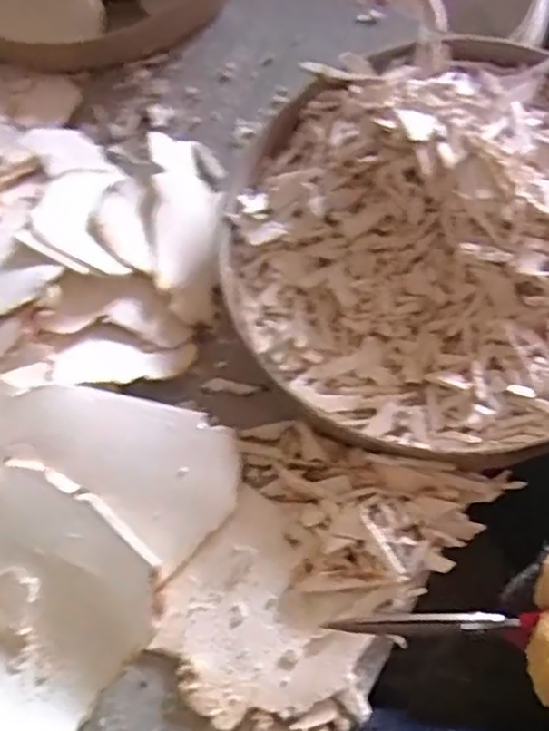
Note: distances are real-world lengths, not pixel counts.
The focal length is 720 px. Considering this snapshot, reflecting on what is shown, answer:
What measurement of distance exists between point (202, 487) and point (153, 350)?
0.105m

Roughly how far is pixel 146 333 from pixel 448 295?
0.667 ft

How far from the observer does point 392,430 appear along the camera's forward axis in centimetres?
44.3

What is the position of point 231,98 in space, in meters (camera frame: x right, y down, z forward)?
(-0.030, -0.208, 0.585)

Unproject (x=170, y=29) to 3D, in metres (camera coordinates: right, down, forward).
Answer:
(-0.078, -0.264, 0.601)

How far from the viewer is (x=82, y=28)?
1.925 ft

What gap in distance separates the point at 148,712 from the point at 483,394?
27.5cm

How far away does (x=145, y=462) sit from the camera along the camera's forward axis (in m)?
0.453

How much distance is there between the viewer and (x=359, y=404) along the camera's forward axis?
0.454 metres

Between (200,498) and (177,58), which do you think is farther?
(177,58)

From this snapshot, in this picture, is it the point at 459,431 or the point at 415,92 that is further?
the point at 415,92

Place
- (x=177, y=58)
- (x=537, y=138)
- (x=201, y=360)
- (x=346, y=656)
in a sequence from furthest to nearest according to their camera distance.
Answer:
(x=177, y=58) → (x=201, y=360) → (x=537, y=138) → (x=346, y=656)

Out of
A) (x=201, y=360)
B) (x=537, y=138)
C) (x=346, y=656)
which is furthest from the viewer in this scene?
(x=201, y=360)

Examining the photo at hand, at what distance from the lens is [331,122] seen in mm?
519

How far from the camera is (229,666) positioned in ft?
1.385

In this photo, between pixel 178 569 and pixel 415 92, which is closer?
pixel 178 569

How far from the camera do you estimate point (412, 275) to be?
1.512 feet

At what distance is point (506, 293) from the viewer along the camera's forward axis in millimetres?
440

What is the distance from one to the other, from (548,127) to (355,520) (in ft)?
0.954

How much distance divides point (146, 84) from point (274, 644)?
1.428ft

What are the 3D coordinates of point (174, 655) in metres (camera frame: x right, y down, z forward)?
(-0.058, 0.175, 0.437)

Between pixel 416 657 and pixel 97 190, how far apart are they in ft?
1.624

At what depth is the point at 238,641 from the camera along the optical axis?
42.7 cm
